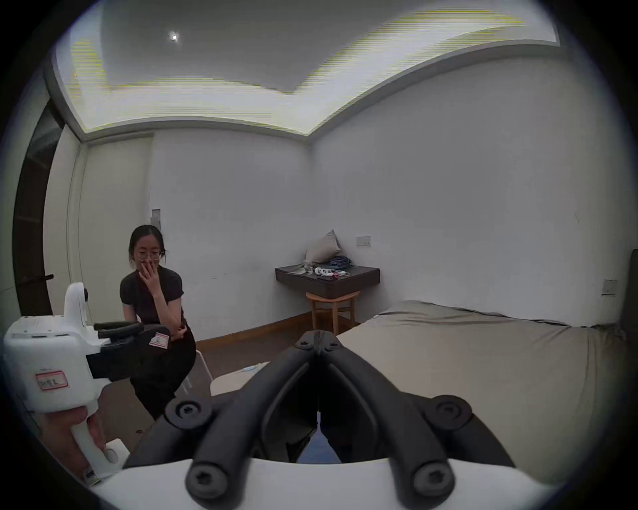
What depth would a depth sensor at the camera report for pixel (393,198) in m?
1.45
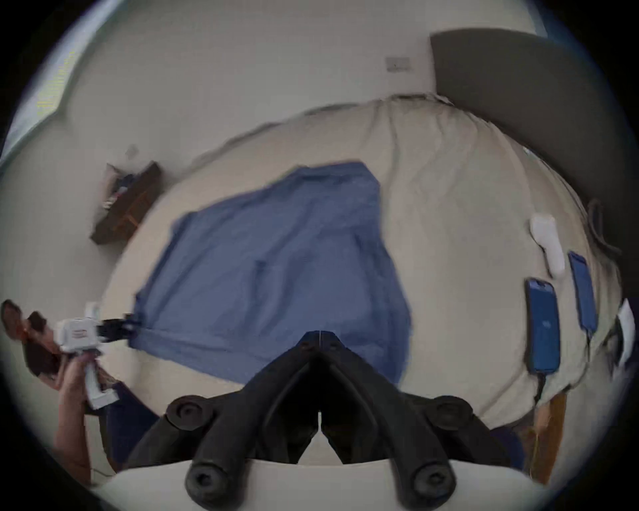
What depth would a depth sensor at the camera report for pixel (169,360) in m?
0.26
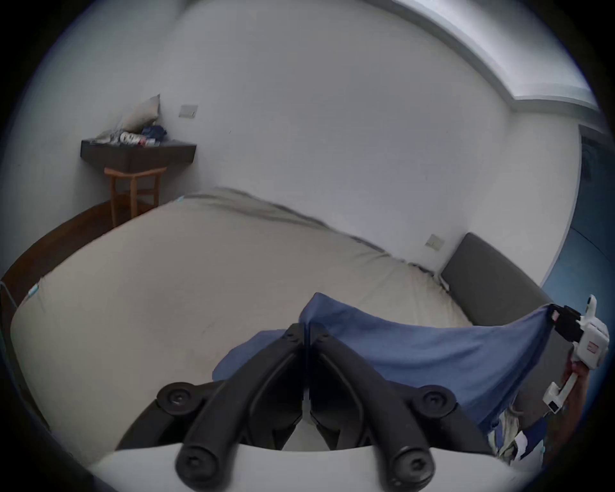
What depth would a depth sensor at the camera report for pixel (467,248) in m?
1.11
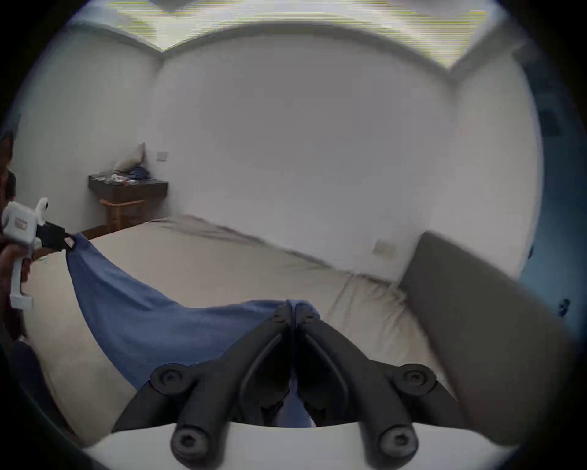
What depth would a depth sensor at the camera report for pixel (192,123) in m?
1.17
